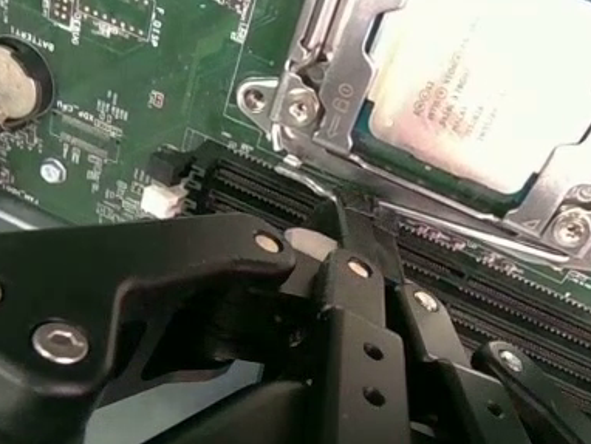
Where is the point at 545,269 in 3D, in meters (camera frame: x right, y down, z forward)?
(0.064, 0.012, 0.154)

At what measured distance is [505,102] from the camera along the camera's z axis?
0.130 meters

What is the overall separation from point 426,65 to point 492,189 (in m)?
0.032

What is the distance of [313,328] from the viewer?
0.100 meters

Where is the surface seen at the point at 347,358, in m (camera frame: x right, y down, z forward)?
(0.007, 0.019, 0.086)

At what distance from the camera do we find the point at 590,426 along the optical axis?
102 millimetres

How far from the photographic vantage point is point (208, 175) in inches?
6.19

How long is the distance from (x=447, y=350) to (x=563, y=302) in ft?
0.207

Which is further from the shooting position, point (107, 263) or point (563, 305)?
point (563, 305)

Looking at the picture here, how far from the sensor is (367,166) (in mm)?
149

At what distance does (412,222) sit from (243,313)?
2.67 inches

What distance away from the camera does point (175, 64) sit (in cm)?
15.7

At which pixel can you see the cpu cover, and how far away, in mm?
(338, 47), 137 mm

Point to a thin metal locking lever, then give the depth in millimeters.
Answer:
(500,235), 152 millimeters

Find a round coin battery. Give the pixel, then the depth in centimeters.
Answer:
[8,81], 16.7 centimeters

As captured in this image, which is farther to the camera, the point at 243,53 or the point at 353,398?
the point at 243,53

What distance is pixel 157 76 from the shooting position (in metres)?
0.160

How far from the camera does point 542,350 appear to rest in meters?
0.162

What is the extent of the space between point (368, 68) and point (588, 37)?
44 millimetres
